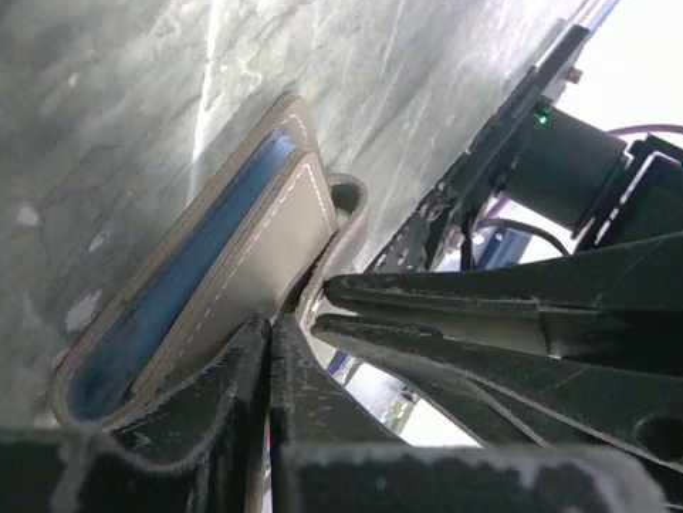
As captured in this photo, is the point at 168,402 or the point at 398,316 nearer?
the point at 168,402

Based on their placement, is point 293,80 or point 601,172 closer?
point 293,80

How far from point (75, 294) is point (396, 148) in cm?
14.2

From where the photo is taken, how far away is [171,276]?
0.124 meters

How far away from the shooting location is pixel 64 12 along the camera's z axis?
0.241 ft

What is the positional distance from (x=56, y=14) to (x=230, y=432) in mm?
57

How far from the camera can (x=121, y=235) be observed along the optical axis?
10.8 centimetres

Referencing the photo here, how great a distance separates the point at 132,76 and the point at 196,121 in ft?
0.068

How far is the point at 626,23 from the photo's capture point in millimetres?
611

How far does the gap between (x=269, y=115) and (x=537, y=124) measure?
0.284 meters

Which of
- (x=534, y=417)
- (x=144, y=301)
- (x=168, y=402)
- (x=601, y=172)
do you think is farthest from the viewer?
(x=601, y=172)

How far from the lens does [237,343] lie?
0.117 meters

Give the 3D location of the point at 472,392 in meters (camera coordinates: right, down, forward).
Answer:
(0.033, 0.035, 0.160)

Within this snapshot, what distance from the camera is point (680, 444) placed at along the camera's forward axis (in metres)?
0.121

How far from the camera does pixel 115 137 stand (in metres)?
0.093

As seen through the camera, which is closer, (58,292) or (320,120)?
(58,292)

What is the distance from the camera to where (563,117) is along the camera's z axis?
384 mm

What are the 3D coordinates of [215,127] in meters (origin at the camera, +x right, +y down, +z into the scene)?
(-0.024, -0.025, 0.116)

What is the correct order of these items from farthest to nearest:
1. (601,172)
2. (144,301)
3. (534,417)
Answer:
(601,172) > (534,417) > (144,301)

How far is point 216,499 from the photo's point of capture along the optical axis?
6.3 centimetres

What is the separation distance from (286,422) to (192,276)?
0.179 feet

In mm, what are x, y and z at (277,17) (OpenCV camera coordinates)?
(-12, -45, 114)
